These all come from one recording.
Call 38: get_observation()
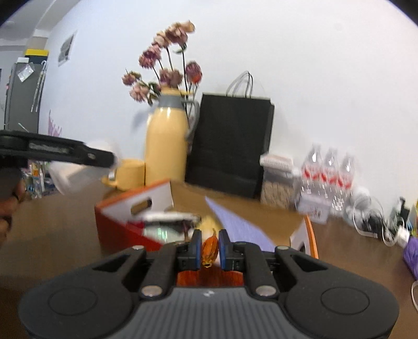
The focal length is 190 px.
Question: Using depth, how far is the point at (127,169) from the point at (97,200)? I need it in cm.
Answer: about 12.7 cm

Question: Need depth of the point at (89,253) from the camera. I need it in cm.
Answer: about 25.9 cm

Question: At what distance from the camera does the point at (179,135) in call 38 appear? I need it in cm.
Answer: about 55.7 cm

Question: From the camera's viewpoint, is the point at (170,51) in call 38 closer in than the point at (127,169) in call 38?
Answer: no

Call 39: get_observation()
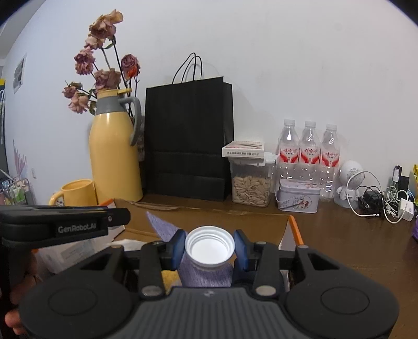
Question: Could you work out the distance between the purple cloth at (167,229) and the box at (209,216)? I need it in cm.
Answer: about 10.6 cm

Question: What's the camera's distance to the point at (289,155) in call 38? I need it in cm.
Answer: about 63.9 cm

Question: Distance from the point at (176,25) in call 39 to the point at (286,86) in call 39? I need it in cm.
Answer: about 44.1 cm

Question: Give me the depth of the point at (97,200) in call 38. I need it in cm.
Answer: about 44.9 cm

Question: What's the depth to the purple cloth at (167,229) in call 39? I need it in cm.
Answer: about 21.3 cm

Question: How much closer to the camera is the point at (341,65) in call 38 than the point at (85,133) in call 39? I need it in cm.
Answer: 31.0 cm

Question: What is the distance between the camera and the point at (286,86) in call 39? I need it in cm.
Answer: about 47.6 cm

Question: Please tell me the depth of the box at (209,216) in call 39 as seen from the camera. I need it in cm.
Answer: about 30.8 cm

